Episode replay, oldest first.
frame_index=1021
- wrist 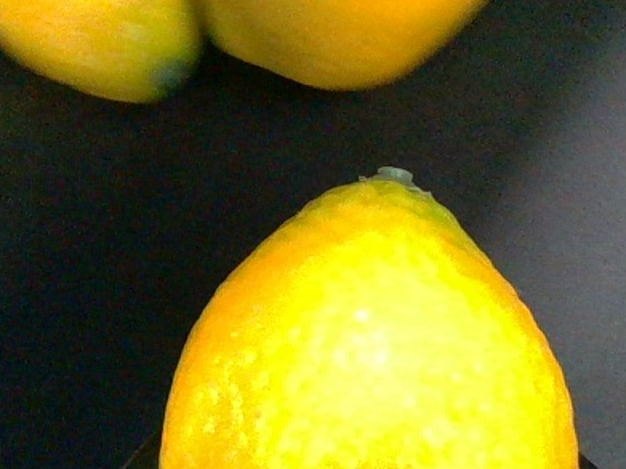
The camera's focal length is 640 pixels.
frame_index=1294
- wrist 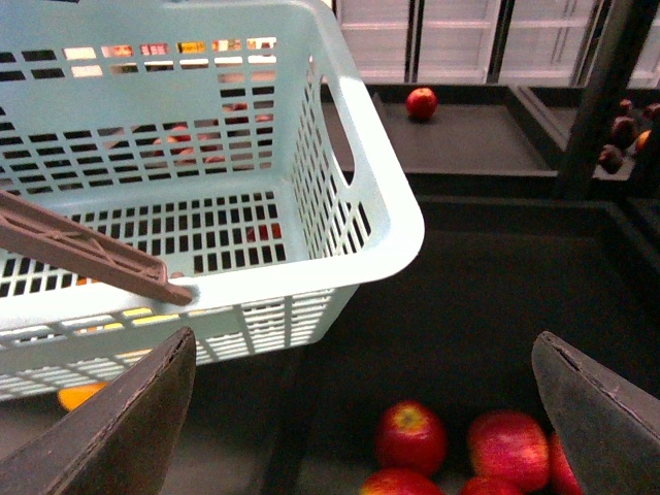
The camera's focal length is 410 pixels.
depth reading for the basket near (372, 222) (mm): 239
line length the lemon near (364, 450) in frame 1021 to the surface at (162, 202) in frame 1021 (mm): 139
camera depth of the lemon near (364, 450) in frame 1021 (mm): 64
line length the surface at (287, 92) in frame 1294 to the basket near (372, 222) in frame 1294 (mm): 208
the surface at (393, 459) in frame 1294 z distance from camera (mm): 423
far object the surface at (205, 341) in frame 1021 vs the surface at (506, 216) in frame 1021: surface at (506, 216) in frame 1021
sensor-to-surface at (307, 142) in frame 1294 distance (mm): 362
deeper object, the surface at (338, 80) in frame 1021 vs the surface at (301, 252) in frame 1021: surface at (338, 80) in frame 1021
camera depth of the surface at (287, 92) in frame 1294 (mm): 385
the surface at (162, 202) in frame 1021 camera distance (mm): 190
